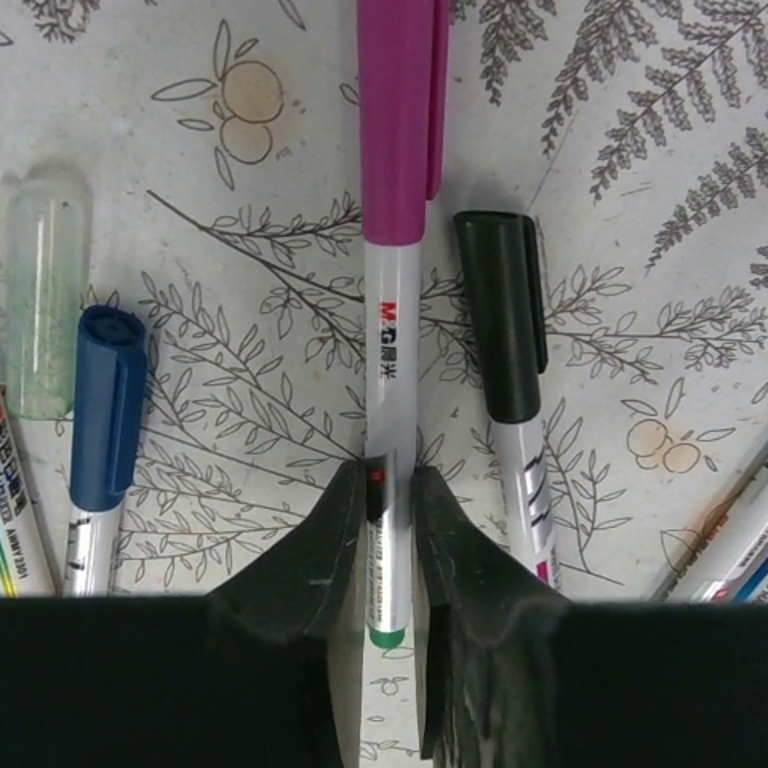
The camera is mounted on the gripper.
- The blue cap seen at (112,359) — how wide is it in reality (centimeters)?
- 1.2 centimeters
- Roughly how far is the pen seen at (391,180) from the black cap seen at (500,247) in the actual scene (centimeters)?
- 2.2 centimeters
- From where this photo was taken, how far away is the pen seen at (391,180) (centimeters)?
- 11.1 centimeters
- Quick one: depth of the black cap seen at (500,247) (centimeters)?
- 11.9 centimeters
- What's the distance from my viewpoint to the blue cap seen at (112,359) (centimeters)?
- 12.3 centimeters
